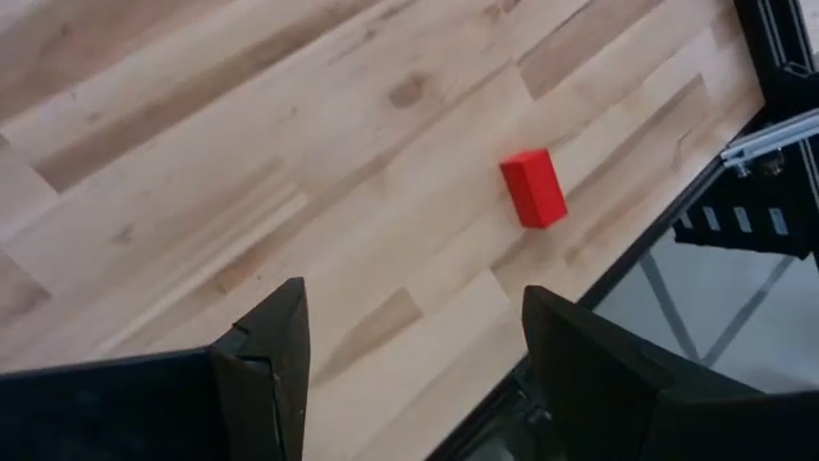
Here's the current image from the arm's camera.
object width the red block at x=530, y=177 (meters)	0.038
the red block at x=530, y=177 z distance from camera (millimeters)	327
